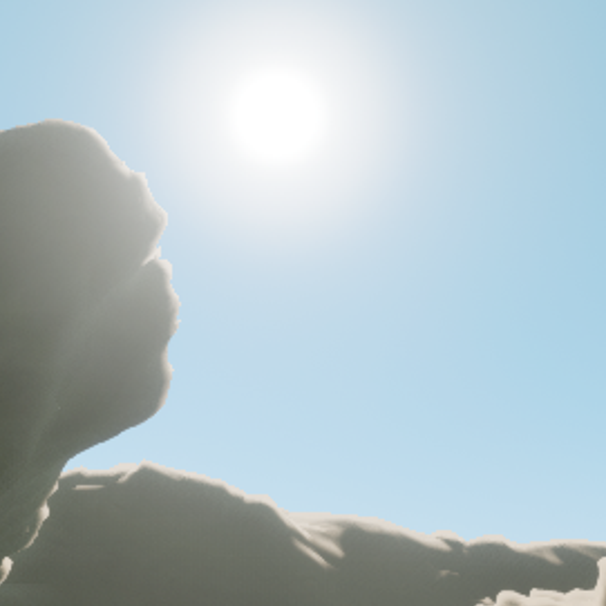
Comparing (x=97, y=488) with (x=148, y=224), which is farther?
(x=97, y=488)

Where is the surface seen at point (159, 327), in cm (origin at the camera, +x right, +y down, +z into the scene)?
(-586, 87, 2861)

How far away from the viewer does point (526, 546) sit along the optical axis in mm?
71256

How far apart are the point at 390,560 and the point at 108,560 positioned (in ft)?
76.5

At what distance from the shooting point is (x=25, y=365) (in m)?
18.6

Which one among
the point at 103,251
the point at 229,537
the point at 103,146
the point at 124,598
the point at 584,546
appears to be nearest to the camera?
the point at 103,251

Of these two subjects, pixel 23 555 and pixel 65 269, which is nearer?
pixel 65 269

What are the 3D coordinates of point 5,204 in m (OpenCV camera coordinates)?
(-8.42, -2.74, 18.93)

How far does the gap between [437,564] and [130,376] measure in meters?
46.5

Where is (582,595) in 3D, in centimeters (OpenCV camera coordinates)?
(1321, 1392, 4236)

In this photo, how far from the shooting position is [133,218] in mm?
24926

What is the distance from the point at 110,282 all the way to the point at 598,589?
27.7 meters

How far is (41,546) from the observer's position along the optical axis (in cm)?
5163

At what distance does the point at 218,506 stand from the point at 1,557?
25.5 meters

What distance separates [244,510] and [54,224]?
41.2 meters

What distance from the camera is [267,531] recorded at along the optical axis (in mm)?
55837

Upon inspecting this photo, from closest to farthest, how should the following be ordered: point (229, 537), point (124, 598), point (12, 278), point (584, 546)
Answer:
point (12, 278) → point (124, 598) → point (229, 537) → point (584, 546)

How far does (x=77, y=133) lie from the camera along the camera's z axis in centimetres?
2483

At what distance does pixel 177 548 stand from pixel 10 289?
40.1 m

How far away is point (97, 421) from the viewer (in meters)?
25.4

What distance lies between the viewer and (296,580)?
56.7m

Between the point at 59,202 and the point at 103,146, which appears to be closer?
the point at 59,202

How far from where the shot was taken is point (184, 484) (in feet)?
176
